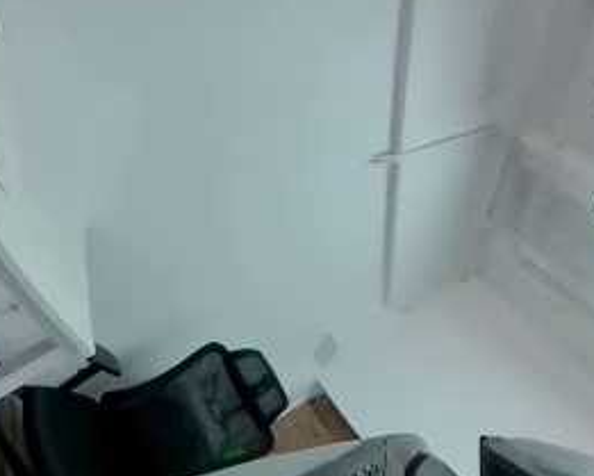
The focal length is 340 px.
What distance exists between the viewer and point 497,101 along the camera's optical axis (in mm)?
1846

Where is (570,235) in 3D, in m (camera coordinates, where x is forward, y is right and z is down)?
(1.941, 1.931, -0.052)

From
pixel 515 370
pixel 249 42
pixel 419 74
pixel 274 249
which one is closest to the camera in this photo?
pixel 249 42

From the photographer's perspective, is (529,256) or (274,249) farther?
(529,256)

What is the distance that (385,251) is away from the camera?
2274 millimetres

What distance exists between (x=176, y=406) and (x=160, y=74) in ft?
4.189

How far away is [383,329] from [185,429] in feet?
5.521

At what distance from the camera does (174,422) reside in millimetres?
1430

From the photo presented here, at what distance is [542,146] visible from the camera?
193.4 cm

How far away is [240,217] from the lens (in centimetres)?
168.2

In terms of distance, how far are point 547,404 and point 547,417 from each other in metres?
0.110

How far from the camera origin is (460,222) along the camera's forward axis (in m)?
2.375

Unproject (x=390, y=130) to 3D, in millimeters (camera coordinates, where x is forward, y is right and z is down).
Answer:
(1758, 463, -577)

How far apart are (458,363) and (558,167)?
1.648 m

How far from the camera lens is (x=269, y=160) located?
5.213 feet

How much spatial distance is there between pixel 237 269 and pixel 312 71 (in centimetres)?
100.3

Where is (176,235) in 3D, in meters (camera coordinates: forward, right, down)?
(1.591, -0.526, -0.013)

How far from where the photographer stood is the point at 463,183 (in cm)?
214.8

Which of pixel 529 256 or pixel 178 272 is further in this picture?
pixel 529 256

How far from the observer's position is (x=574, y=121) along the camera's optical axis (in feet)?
5.813

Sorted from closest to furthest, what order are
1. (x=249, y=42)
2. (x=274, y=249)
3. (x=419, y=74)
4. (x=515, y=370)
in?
(x=249, y=42)
(x=419, y=74)
(x=274, y=249)
(x=515, y=370)

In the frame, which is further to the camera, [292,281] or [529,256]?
[529,256]

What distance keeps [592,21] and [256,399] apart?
297.9 centimetres
